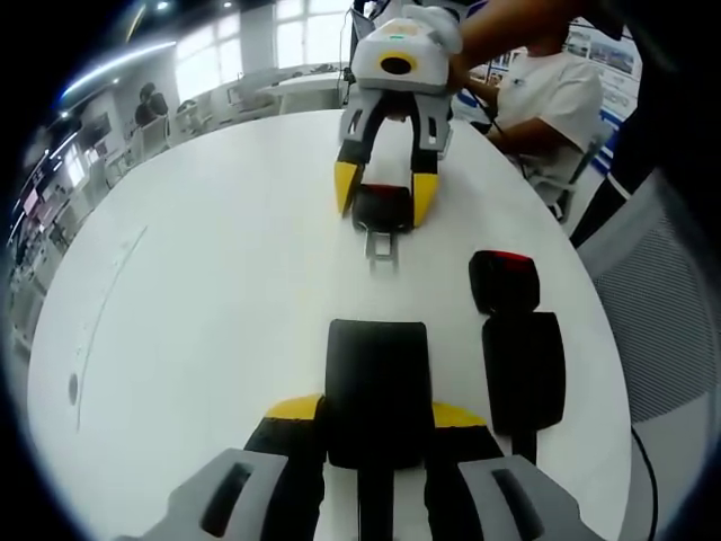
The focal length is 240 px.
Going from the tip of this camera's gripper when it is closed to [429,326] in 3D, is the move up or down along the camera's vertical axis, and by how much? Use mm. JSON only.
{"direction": "up", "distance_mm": 33}

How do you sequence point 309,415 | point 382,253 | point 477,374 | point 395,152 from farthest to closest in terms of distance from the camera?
point 395,152 → point 382,253 → point 477,374 → point 309,415

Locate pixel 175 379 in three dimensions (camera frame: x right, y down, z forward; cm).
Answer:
(-13.9, 6.5, 11.8)

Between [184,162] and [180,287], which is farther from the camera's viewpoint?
[184,162]

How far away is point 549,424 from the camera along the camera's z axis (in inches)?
3.72

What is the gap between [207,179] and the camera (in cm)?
27.2

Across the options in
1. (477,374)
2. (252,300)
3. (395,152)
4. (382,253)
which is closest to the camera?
(477,374)

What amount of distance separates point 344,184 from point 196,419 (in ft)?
0.725

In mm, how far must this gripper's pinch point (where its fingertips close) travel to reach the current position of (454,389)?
50

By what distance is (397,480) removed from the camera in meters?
0.098

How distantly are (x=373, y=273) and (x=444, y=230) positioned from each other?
0.085m

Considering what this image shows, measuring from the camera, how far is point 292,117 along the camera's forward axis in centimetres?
44.9

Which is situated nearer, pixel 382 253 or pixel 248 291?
pixel 248 291

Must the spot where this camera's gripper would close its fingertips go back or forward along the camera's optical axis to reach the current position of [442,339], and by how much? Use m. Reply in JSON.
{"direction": "forward", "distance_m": 0.032}

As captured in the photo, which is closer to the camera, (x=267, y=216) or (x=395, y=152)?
(x=267, y=216)

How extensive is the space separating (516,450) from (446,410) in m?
0.075

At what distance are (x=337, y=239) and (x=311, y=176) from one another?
0.121 meters

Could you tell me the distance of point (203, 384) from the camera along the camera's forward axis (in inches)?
4.74

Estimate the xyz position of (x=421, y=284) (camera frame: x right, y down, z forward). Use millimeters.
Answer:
(38, -3, 172)

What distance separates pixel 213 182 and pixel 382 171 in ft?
0.791

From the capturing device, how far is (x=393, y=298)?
0.542ft

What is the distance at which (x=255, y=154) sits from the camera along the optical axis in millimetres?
310

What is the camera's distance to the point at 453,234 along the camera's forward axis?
205mm

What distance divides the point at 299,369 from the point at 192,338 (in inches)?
3.53

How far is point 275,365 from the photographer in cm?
13.4

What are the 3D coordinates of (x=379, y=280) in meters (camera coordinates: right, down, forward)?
(0.007, -0.006, 0.173)

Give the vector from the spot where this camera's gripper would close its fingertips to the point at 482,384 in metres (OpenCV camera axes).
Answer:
(0.068, 0.003, 0.015)
